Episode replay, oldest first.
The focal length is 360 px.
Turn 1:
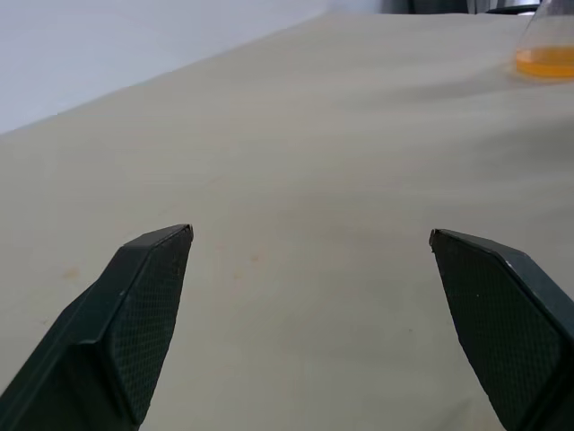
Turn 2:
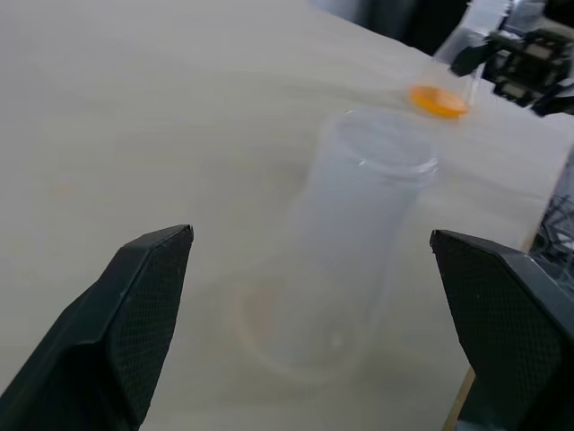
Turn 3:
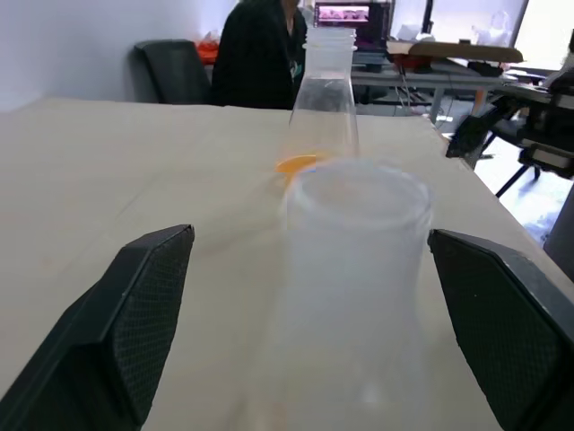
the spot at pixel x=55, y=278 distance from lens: 27.5 cm
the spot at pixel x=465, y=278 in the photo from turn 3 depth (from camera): 8.2 cm
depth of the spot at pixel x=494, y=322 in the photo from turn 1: 7.2 cm
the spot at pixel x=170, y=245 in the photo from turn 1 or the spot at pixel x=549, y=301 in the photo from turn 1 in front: the spot at pixel x=549, y=301 in the photo from turn 1
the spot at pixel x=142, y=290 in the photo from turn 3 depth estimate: 6.7 cm
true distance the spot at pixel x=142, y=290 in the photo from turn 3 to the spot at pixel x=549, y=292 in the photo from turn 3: 7.7 cm
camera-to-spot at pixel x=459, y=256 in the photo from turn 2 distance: 8.7 cm
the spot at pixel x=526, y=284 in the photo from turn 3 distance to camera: 6.6 cm
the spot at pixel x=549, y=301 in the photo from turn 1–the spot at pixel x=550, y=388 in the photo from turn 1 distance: 1.4 cm
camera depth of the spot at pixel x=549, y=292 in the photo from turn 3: 6.5 cm
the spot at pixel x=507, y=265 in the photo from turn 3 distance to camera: 7.1 cm
